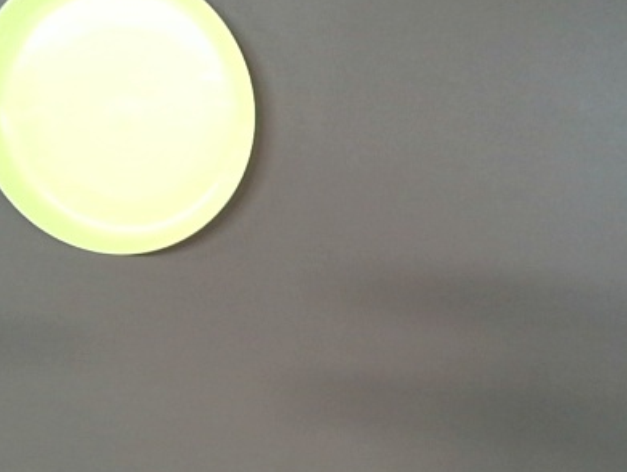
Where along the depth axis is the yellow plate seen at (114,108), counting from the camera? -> 422mm
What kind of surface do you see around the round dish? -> It's a plain, smooth grey surface.
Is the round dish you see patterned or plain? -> Plain, with no pattern
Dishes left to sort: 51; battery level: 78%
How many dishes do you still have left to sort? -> 51 dishes
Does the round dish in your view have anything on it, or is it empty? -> It's empty
